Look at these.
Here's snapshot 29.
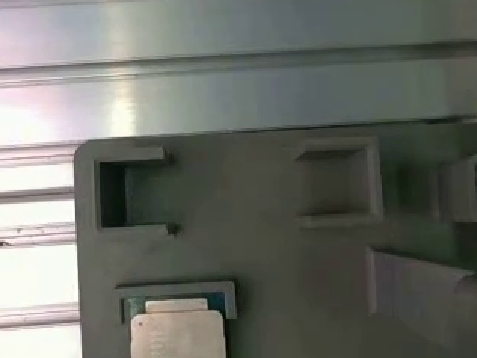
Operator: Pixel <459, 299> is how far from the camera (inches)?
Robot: 6.6 in.
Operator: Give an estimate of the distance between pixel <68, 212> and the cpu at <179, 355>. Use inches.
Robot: 3.5 in.
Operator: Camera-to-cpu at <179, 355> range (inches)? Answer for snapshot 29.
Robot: 10.9 in.
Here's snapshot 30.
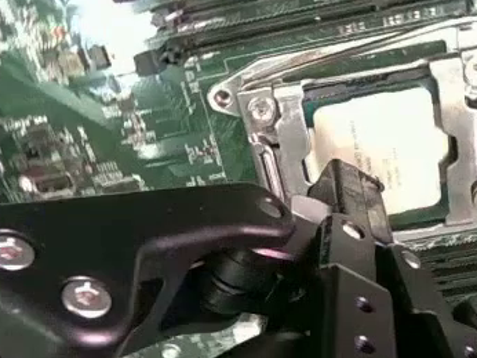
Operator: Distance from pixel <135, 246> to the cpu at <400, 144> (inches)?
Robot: 4.7 in.
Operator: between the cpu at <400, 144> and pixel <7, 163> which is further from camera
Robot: Pixel <7, 163>.
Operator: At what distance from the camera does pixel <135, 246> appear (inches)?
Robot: 3.3 in.
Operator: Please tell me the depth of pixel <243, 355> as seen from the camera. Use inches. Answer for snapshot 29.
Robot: 11.5 in.
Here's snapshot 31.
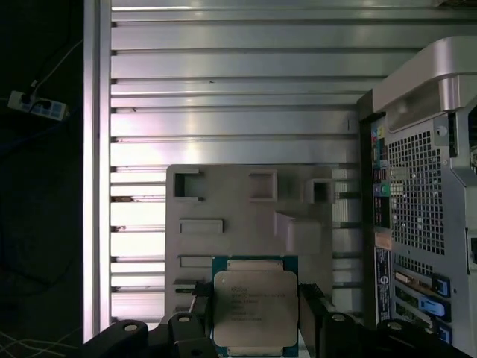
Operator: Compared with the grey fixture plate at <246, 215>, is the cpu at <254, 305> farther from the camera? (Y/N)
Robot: N.
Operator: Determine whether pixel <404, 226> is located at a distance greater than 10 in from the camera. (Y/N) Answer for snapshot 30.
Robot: N.
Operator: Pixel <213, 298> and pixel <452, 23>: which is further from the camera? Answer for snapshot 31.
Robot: Pixel <452, 23>.
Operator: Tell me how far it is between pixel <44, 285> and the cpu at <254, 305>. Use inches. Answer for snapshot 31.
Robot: 53.7 in.
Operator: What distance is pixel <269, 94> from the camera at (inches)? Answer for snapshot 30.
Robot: 7.1 in.
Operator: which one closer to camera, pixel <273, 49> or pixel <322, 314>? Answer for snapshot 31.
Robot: Pixel <322, 314>.
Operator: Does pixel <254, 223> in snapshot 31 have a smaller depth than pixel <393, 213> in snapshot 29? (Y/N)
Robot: N.
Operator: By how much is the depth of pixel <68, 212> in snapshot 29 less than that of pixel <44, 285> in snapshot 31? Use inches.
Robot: 35.0 in.
